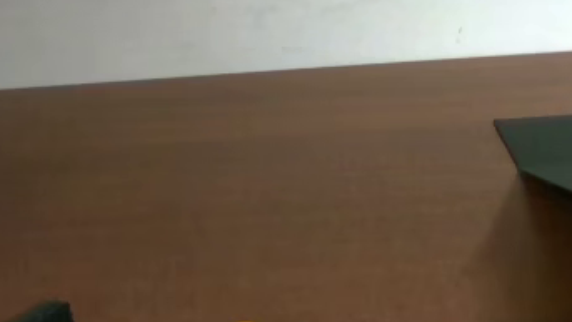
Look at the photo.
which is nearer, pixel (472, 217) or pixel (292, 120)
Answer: Pixel (472, 217).
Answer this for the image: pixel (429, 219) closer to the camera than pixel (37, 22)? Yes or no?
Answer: Yes.
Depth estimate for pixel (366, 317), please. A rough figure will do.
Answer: Around 311 millimeters.
